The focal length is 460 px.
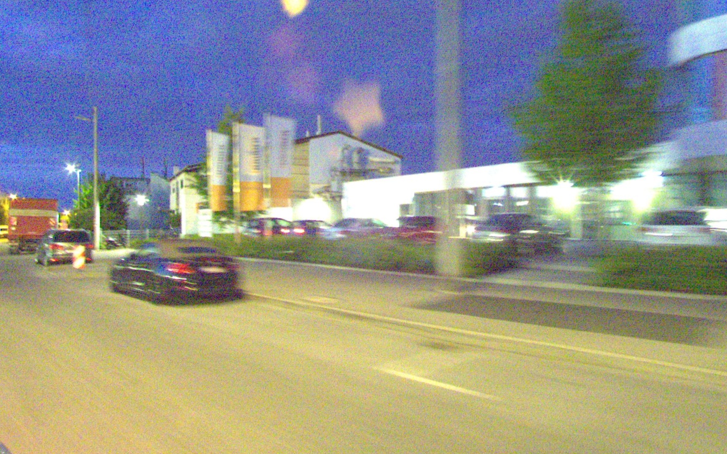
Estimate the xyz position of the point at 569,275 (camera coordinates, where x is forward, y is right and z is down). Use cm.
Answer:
(1146, 507, 115)

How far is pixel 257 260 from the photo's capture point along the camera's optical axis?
19173 mm

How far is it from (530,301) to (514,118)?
795cm

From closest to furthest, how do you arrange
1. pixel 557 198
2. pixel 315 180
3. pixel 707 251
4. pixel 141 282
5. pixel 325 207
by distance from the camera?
1. pixel 707 251
2. pixel 141 282
3. pixel 557 198
4. pixel 325 207
5. pixel 315 180

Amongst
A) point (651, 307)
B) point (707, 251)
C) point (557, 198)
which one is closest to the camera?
point (651, 307)

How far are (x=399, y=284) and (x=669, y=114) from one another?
366 inches

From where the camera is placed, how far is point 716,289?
342 inches

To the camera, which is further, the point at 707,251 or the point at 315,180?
the point at 315,180

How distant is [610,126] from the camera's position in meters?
12.5

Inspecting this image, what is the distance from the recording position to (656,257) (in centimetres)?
947

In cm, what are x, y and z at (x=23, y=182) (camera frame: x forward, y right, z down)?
(2926, -2144, -274)

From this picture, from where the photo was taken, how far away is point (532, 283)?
10738 millimetres

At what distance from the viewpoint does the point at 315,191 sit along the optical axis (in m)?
55.3

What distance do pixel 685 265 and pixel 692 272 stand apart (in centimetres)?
31

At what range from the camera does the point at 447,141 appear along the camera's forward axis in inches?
393

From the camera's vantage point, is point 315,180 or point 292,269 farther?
point 315,180

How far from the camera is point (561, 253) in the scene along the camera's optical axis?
53.8 feet

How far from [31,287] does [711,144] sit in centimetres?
2213

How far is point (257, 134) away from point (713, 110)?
19.4 metres

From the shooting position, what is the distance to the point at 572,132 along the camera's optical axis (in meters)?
13.2

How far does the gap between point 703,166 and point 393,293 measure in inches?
647

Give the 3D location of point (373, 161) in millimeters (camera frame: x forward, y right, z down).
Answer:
(59181, 1235, -8113)

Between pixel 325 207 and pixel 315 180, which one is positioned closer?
pixel 325 207
